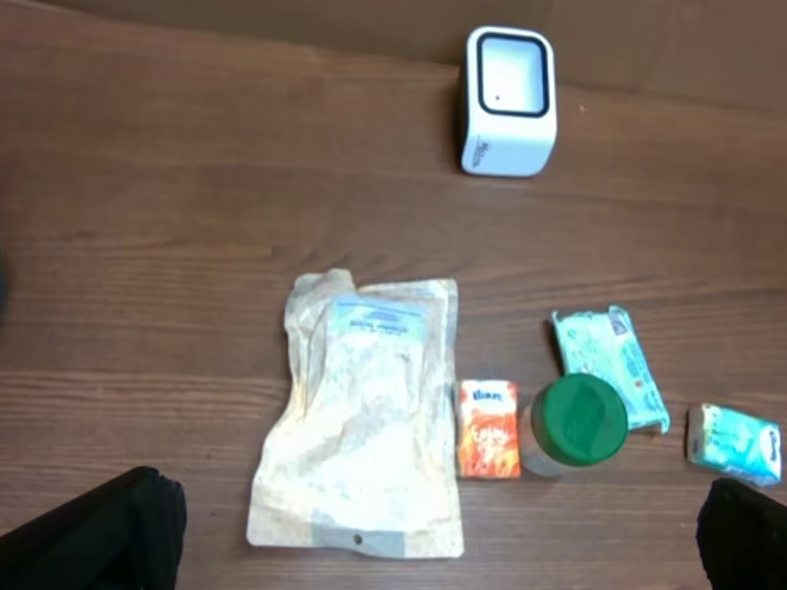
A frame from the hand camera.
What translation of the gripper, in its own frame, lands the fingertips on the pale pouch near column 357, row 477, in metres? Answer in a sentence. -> In the end effector's own frame, reaching the pale pouch near column 357, row 477 takes a move of 0.06 m left, 0.22 m down and 0.24 m forward.
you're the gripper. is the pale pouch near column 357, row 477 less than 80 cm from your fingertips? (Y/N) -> Y.
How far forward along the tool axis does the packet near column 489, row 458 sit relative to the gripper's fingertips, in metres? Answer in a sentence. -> Ignoring sideways offset, the packet near column 489, row 458 is ahead of the fingertips along the gripper's pointing direction by 0.26 m.
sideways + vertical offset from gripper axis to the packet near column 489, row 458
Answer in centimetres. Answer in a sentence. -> In the gripper's frame, pointing the fingers straight at the packet near column 489, row 458 calls for a shift of 4 cm right and 22 cm down.
